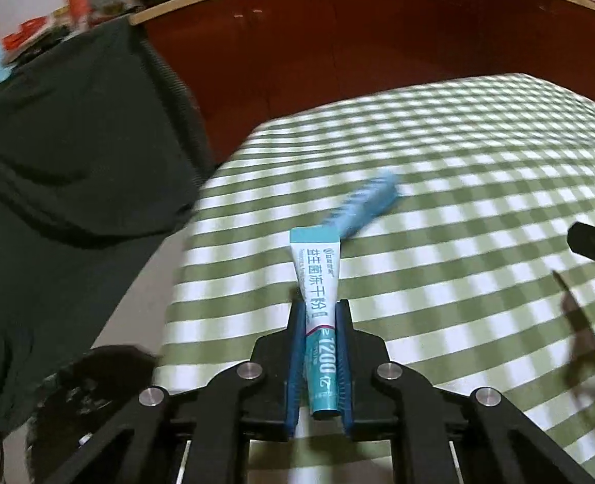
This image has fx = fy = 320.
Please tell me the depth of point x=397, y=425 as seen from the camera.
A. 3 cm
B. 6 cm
B
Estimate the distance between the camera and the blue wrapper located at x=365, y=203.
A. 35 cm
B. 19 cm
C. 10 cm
B
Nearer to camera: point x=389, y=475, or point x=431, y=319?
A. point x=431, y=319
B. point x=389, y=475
B
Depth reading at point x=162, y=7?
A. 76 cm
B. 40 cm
A
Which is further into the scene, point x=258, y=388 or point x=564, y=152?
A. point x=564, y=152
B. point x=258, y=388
A
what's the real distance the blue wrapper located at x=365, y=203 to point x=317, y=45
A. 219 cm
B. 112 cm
B
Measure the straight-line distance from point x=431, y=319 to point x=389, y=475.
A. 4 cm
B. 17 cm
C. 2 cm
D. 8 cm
D
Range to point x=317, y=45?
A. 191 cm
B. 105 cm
B
